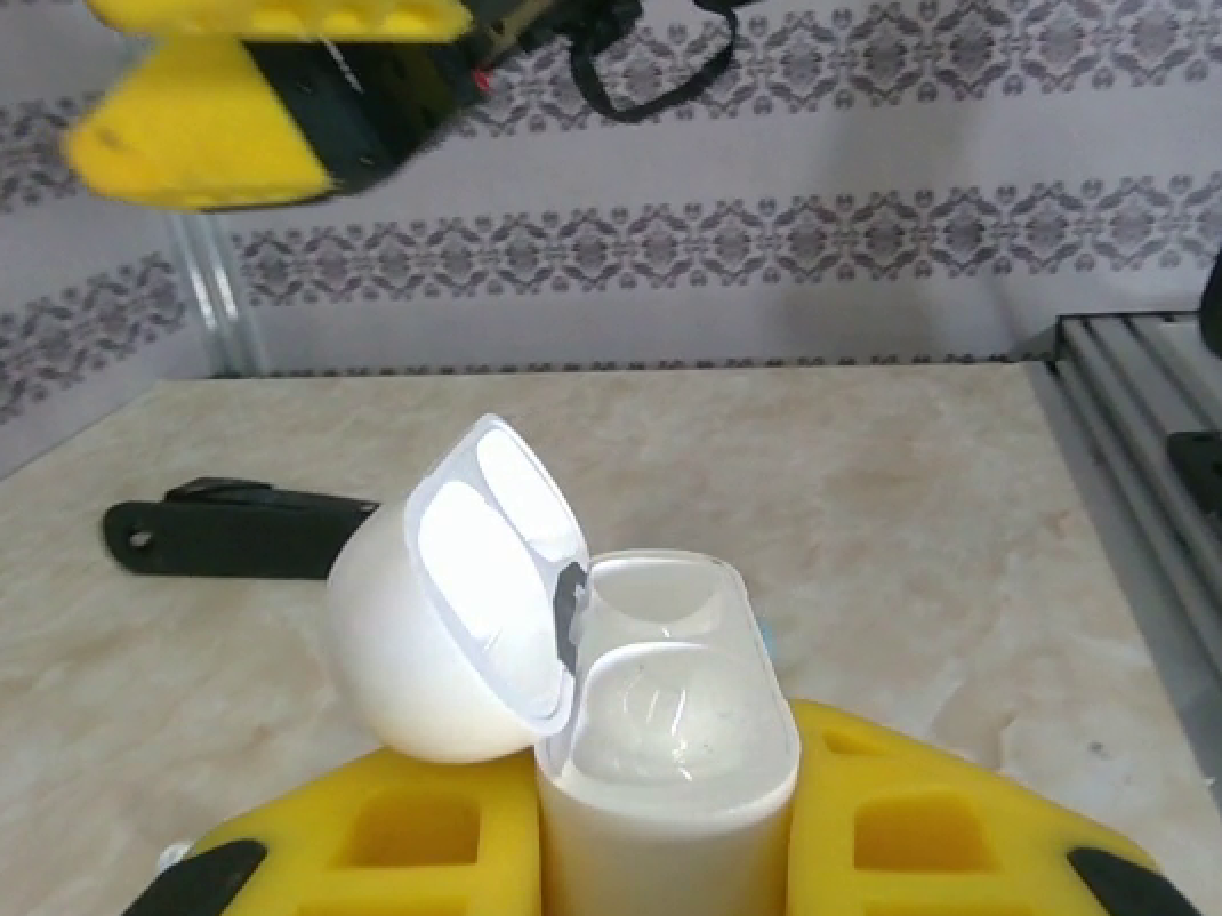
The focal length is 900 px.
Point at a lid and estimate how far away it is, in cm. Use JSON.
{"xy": [476, 649], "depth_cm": 6.5}
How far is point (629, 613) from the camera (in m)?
0.10
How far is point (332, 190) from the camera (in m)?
0.26
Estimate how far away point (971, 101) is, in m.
0.64
